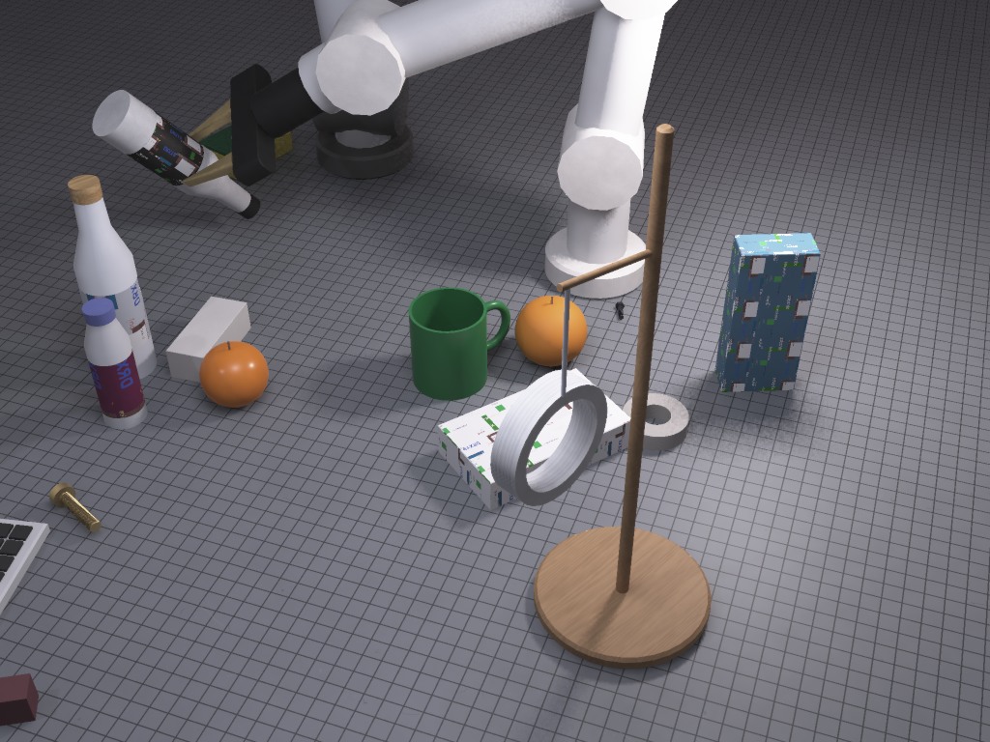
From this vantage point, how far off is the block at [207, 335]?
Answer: Approximately 1.31 metres
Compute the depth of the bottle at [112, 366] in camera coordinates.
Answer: Approximately 1.19 metres
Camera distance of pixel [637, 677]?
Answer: Approximately 1.00 metres
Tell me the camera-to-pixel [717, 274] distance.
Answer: Approximately 1.46 metres
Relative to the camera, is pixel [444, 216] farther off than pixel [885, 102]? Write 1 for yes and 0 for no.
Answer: 0
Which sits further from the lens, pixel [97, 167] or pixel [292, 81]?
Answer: Pixel [97, 167]
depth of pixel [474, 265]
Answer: Approximately 1.48 metres
